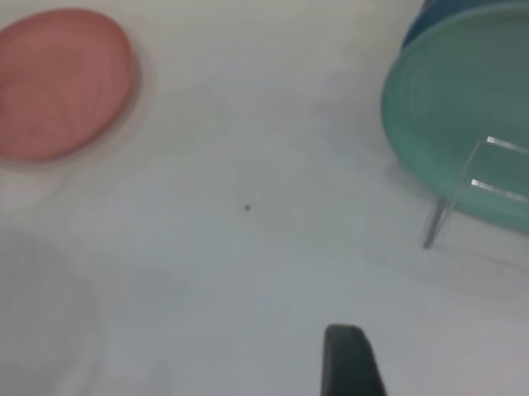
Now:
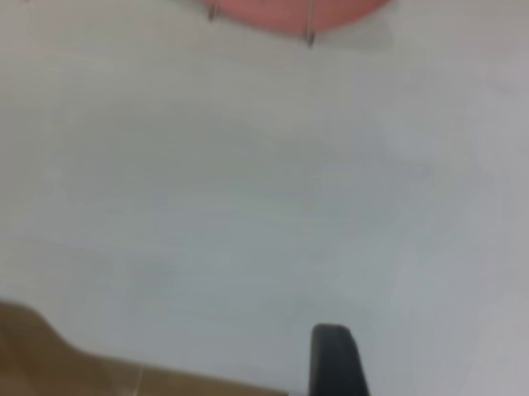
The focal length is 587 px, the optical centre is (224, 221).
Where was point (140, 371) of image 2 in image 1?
out of view
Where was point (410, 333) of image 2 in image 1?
out of view
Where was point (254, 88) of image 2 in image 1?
[472, 328]
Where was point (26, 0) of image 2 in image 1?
[243, 209]
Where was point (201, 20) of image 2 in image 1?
[416, 244]
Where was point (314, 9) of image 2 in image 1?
out of view
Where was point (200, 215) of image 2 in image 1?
out of view
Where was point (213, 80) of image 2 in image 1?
[424, 313]
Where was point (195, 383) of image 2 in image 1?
out of view
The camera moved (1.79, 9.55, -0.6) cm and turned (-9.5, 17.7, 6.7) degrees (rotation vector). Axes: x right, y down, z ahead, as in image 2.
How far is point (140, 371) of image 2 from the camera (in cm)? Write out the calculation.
Same point in image 1: out of view, so can't triangulate
Estimated depth ≈ 39.8 cm
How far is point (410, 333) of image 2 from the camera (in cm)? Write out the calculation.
Same point in image 1: out of view, so can't triangulate
Estimated depth ≈ 41.3 cm
